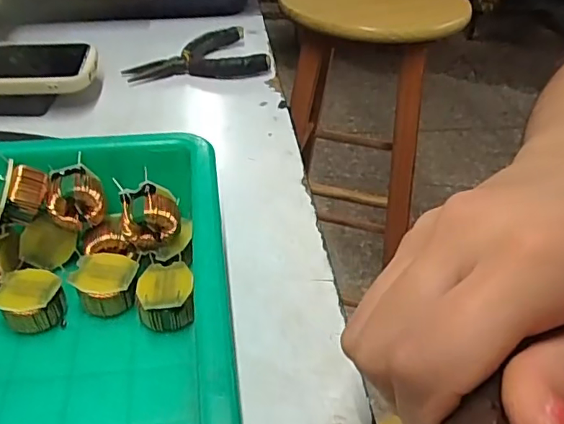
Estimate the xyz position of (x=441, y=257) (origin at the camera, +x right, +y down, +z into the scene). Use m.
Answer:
(0.043, 0.012, 0.144)

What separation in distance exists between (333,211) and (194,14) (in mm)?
701

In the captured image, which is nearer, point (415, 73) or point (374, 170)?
point (415, 73)

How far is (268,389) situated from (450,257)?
11.6 cm

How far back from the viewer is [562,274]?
12.6cm

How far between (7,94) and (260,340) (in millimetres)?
293

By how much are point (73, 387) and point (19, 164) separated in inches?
4.35

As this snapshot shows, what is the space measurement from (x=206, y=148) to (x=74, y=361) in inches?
4.63

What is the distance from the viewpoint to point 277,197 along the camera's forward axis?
33.1 centimetres

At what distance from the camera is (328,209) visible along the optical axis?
1.233 metres

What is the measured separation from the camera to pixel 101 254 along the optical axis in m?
0.255

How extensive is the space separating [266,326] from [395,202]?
2.210 ft

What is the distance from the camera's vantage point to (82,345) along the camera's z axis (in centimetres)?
23.6

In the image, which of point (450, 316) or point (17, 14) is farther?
point (17, 14)

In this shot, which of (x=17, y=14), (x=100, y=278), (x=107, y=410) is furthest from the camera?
(x=17, y=14)

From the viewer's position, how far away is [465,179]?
5.566 feet

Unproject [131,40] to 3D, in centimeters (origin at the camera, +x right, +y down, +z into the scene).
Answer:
(-16.7, -18.9, 57.9)

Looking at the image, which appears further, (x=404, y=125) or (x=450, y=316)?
(x=404, y=125)

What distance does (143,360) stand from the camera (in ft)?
0.760

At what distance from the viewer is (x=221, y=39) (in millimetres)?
521

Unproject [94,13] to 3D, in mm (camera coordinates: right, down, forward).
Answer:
(-211, -223, 584)

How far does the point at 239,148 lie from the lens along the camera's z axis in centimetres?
38.1

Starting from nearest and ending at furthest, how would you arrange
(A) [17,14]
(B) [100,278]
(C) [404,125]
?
(B) [100,278]
(A) [17,14]
(C) [404,125]
